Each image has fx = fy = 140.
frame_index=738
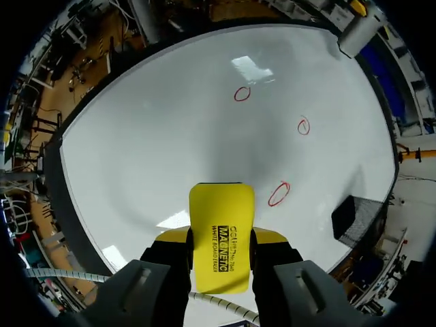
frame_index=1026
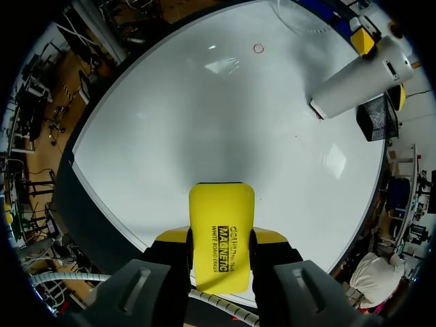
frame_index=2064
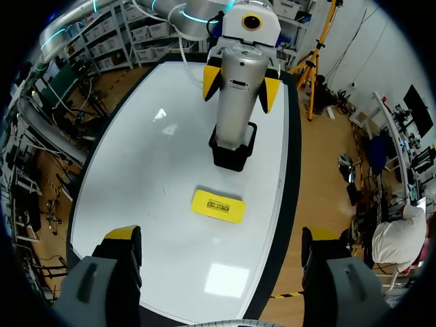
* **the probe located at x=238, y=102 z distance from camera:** 15.7 cm
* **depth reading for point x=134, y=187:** 31.7 cm
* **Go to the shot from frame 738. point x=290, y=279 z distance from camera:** 4.2 cm
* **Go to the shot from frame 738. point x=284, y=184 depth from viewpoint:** 19.2 cm
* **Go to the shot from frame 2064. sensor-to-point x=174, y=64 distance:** 50.6 cm
